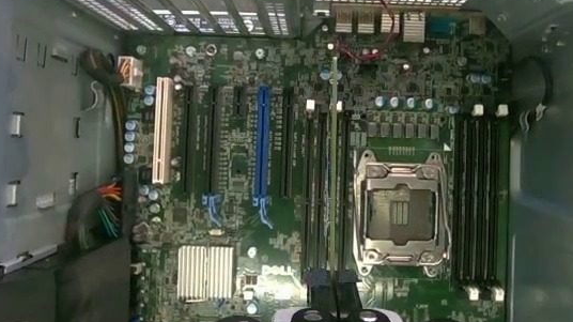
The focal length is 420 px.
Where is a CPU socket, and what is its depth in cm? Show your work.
Position in the image: (400, 198)
Edge pixels: (401, 163), (401, 264)
Size in the image = 264 - 163 = 101 px
Real size ≈ 8.3 cm
Distance from the camera = focal length · real size / size in the image = 420 · 8.3 / 101 = 34.5 cm
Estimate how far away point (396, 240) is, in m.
0.347
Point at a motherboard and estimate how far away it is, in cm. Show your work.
Position in the image: (288, 157)
Edge pixels: (139, 186), (507, 172)
Size in the image = √((507 - 139)² + (186 - 172)²) = 368 px
Real size ≈ 30.7 cm
Distance from the camera = focal length · real size / size in the image = 420 · 30.7 / 368 = 35.0 cm
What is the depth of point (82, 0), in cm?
26.8
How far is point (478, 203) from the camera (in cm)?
35.0
